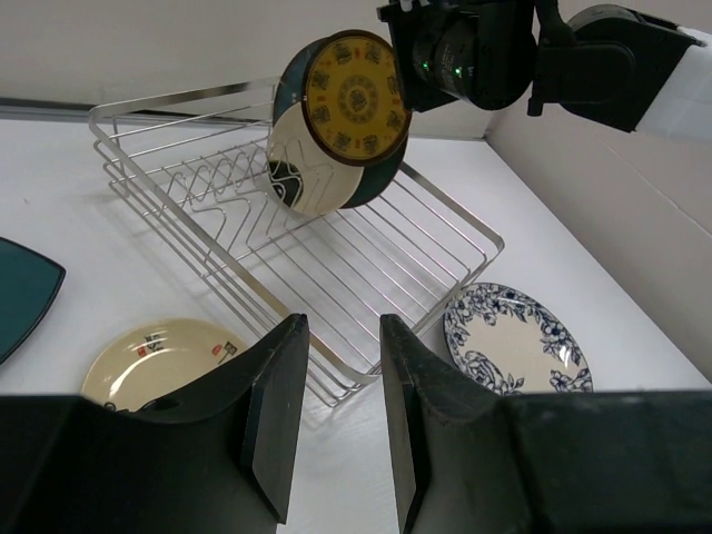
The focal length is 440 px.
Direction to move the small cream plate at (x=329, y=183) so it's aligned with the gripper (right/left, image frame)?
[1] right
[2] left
[1]
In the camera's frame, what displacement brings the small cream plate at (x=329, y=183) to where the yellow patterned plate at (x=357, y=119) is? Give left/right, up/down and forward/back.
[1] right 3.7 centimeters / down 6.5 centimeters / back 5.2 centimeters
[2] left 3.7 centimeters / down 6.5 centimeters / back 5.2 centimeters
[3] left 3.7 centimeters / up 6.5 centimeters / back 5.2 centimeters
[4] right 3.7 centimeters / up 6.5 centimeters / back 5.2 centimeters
[4]
